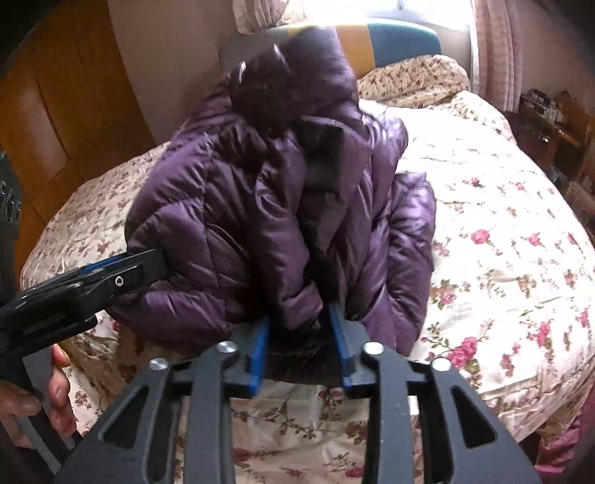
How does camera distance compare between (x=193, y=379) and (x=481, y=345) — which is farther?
(x=481, y=345)

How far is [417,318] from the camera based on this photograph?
116mm

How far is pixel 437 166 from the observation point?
251 mm

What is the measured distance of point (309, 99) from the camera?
0.405 feet

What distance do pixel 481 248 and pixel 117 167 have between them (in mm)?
945

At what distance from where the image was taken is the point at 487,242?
15.7 centimetres

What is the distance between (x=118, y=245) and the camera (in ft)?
0.872

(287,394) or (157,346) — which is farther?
(157,346)

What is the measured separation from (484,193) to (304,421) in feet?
0.969

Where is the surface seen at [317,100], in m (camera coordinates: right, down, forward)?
(0.014, -0.095, 0.123)

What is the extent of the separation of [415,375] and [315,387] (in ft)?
0.264

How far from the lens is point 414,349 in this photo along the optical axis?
12.1 centimetres

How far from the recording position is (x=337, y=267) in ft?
0.368

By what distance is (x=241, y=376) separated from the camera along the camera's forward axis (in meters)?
0.067

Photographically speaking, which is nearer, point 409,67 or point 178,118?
point 409,67

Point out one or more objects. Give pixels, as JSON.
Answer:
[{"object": "wooden wardrobe", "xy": [55, 130]}, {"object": "bed", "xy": [501, 242]}]

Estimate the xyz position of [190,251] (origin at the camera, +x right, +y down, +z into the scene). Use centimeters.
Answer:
(-5.5, 0.0, 11.3)

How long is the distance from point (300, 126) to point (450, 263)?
148 millimetres
